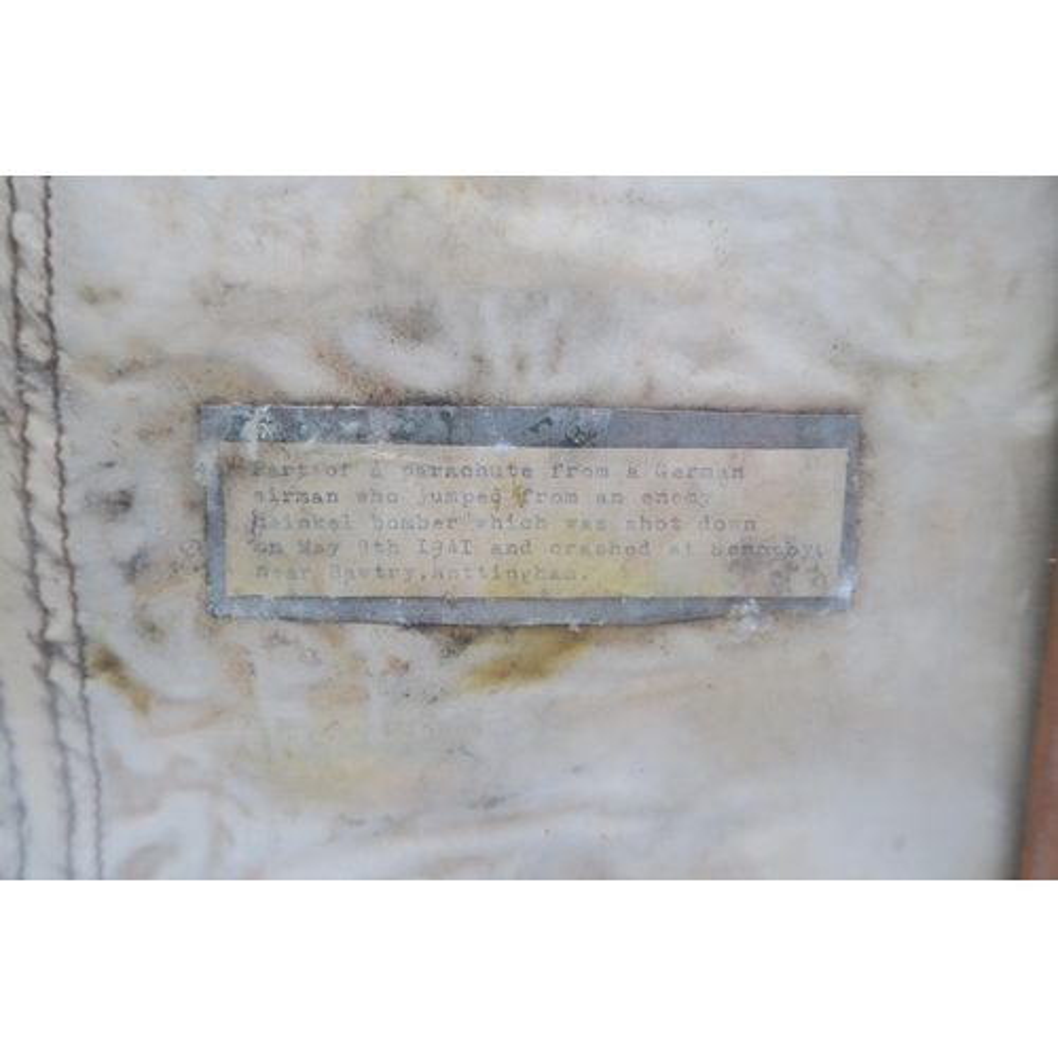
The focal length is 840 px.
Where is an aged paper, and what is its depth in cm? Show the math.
Pixel: (530, 523)
Edge pixels: (225, 519), (838, 523)
Span in pixels = sqrt((838 - 225)**2 + (523 - 519)**2) = 613 px
Actual span ~ 10.6 cm
Distance = focal length * actual span / span in pixels = 840 * 10.6 / 613 = 14.5 cm
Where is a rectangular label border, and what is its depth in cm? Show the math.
Pixel: (504, 436)
Edge pixels: (206, 494), (853, 494)
Span in pixels = 853 - 206 = 647 px
Actual span ~ 11.2 cm
Distance = focal length * actual span / span in pixels = 840 * 11.2 / 647 = 14.5 cm
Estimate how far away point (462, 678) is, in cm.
15.3
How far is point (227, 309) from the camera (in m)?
0.143
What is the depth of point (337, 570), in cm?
14.7
